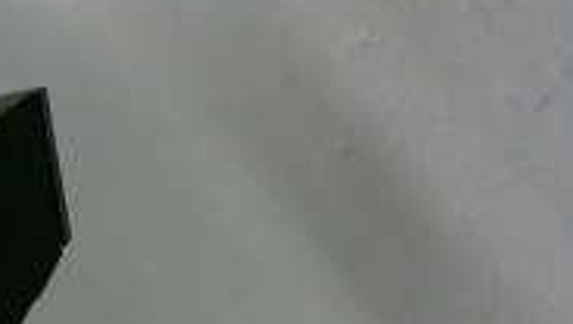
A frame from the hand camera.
### Quick one: depth of the point at x=390, y=200? Use cm.
20.3 centimeters

### How far do you reckon the point at x=456, y=182 is from the point at x=66, y=126? Use cm.
11.9 centimeters

### What's the depth to the point at x=151, y=176? Use cm.
20.6 centimeters

### Looking at this photo, what's the depth of the point at x=66, y=126? Use cm.
20.8 centimeters

